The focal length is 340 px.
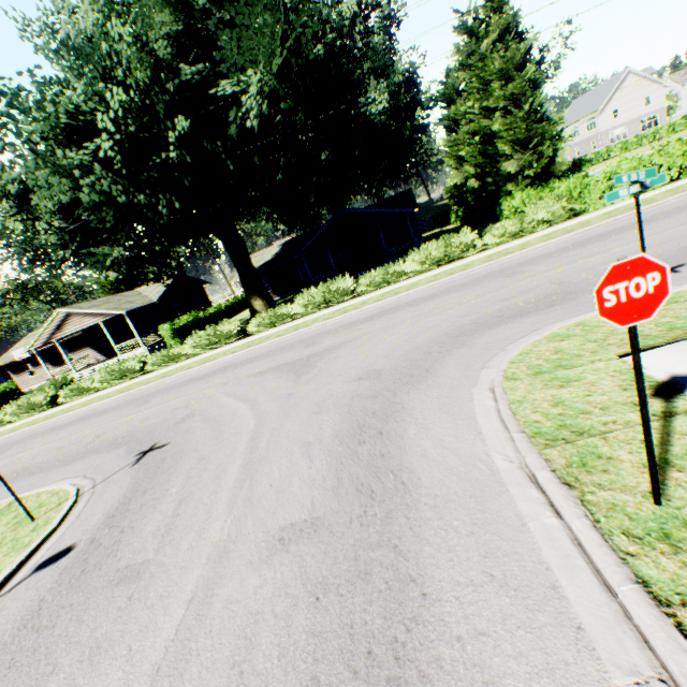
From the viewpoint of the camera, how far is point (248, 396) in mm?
10594

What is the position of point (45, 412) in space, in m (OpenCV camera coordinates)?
(-19.78, 4.60, 22.81)

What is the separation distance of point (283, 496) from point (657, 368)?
576 centimetres

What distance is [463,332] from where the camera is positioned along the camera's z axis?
901cm

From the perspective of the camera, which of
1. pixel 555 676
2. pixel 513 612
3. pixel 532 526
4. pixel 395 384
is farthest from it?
pixel 395 384

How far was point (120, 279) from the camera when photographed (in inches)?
1857

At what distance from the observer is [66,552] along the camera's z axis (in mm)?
6242

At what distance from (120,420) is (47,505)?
5.87 meters

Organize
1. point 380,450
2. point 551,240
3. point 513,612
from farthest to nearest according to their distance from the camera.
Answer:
1. point 551,240
2. point 380,450
3. point 513,612

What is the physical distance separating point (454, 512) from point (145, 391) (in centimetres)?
1780

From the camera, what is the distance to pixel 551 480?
3779 mm

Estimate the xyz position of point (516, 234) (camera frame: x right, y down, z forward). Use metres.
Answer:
(9.22, -5.79, 18.27)

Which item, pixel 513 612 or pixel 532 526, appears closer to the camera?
pixel 513 612

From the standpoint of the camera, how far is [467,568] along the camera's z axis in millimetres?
3342

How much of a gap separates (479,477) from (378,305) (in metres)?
12.4

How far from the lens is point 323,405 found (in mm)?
7988

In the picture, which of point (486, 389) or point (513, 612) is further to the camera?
point (486, 389)

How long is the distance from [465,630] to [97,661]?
4.11 m

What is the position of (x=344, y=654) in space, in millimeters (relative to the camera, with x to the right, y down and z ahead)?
(5, 2744, 3033)

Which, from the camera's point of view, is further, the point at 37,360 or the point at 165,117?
the point at 37,360

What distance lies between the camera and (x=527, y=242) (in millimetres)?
16516

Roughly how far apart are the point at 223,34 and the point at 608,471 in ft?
63.8

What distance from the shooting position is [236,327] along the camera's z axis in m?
20.9
